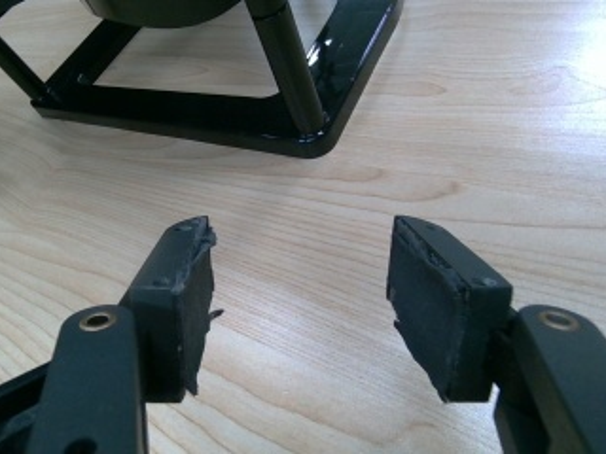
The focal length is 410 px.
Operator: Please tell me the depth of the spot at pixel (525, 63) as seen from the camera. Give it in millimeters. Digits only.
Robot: 211
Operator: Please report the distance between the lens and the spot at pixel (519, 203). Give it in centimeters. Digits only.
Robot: 17.3
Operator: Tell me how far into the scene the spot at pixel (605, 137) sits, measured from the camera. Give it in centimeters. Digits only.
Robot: 17.8
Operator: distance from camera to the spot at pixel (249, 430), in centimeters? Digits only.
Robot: 15.2
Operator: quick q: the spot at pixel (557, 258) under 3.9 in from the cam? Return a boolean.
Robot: False
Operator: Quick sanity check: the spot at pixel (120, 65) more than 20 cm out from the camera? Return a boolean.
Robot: True
